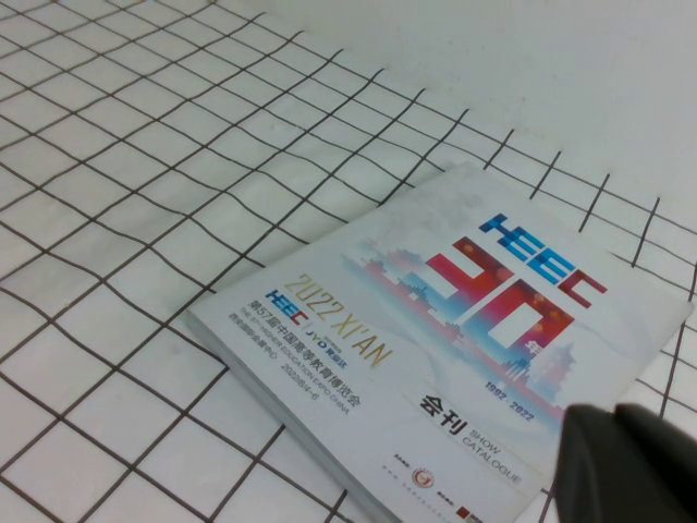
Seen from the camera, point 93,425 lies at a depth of 34.5 cm.
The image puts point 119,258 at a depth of 42.3 cm.
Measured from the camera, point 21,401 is 34.7 cm away.
